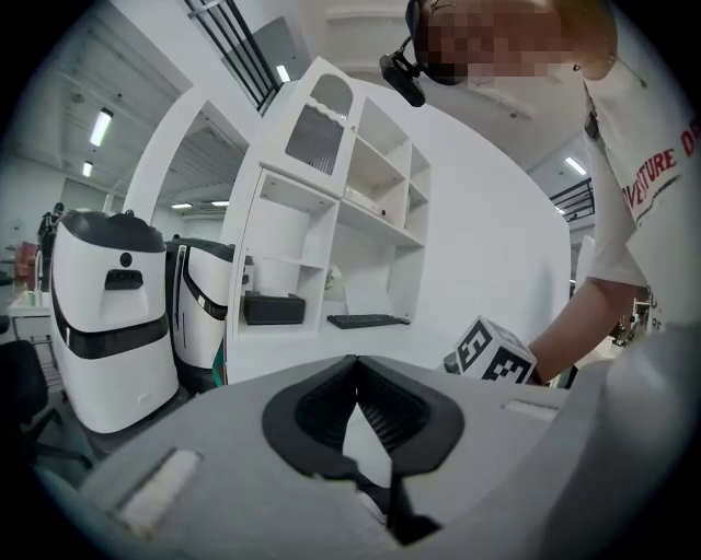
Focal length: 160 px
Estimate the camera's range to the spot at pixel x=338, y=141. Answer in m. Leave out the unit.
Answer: 0.534
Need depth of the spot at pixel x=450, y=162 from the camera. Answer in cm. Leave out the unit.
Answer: 95.0
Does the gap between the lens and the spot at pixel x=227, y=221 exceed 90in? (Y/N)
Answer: N
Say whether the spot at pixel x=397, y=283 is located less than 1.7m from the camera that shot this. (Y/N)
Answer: Y
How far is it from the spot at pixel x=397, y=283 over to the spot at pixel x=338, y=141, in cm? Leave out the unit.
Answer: 92.4
